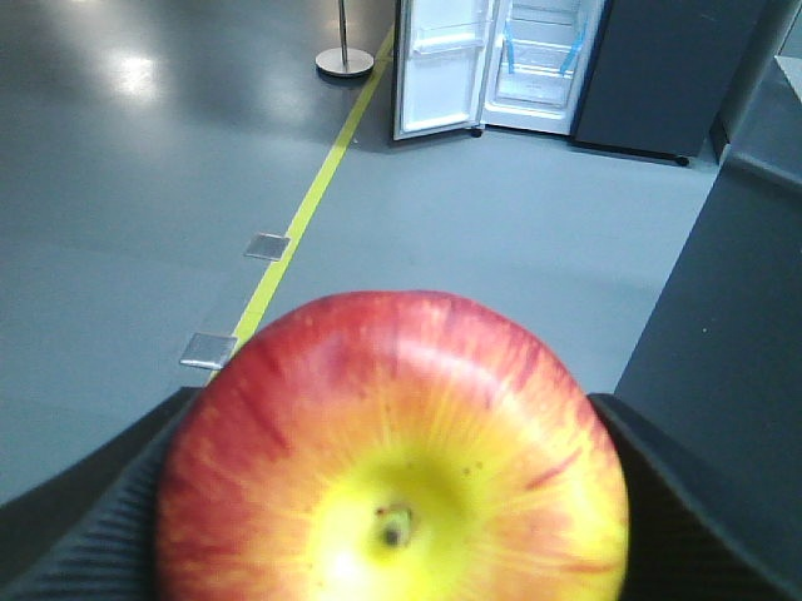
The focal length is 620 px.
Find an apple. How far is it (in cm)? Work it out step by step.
Pixel: (391, 452)
Endpoints: (171, 446), (613, 446)
Apparent size = 613 - 171 = 442 px
Physical size ≈ 6.6 cm
Distance = focal length × physical size / apparent size = 620 × 6.6 / 442 = 9.3 cm
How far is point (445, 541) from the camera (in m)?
0.087
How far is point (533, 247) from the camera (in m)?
2.009
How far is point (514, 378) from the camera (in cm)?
9.2
